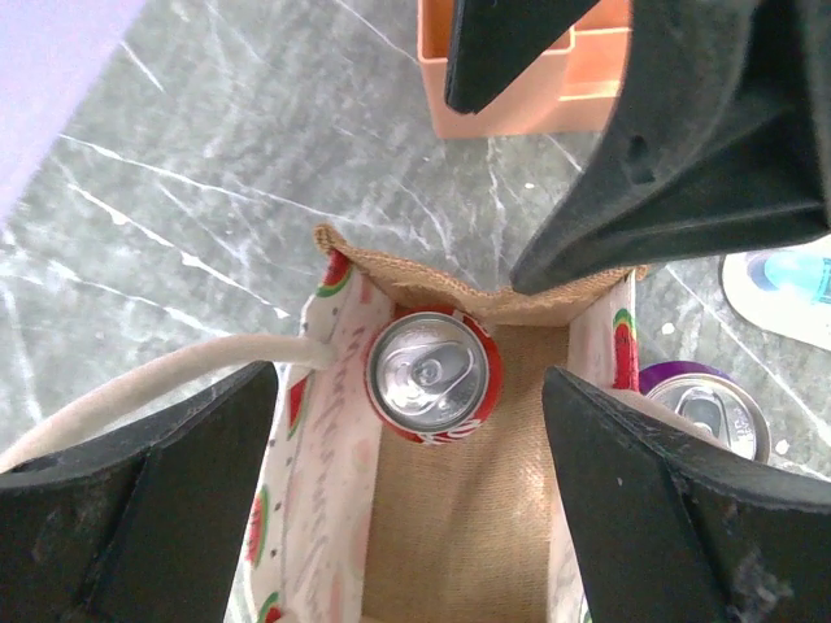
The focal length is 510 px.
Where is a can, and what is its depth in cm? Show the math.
Pixel: (434, 364)
Edge pixels: (412, 310), (455, 438)
Apparent span = √((455 − 412)² + (438 − 310)²) = 135 px
Physical span ≈ 6.0 cm
Depth = focal length × physical span / apparent span = 510 × 6.0 / 135 = 22.7 cm
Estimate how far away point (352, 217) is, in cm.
36.5
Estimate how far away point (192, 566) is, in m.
0.095
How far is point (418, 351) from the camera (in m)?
0.226
